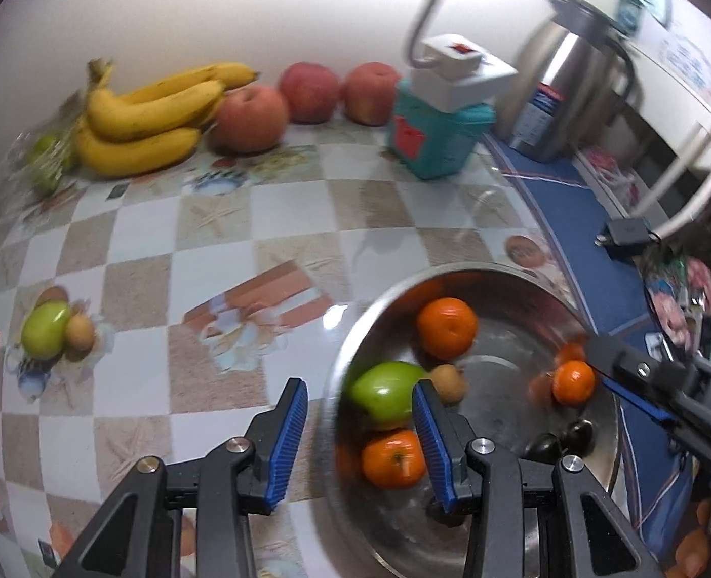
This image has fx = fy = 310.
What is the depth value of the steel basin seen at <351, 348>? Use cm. 17.0 centimetres
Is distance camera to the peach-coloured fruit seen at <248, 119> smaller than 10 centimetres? no
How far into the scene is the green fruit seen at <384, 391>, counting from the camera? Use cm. 15.5 centimetres
